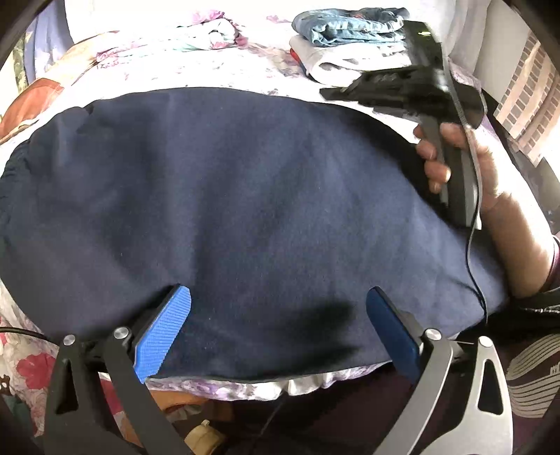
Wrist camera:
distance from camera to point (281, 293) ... 0.110 m.
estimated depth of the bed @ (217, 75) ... 0.238 m.
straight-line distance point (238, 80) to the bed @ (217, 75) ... 0.035 m.
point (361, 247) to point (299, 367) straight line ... 0.083 m.
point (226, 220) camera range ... 0.118 m.
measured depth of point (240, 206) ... 0.123 m.
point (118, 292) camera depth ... 0.087 m.
